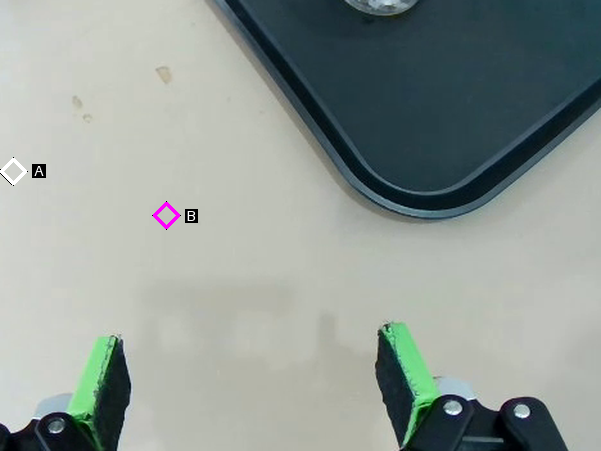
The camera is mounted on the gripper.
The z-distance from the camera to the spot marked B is 0.25 m.
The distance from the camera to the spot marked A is 0.25 m.
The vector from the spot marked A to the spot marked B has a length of 0.11 m.
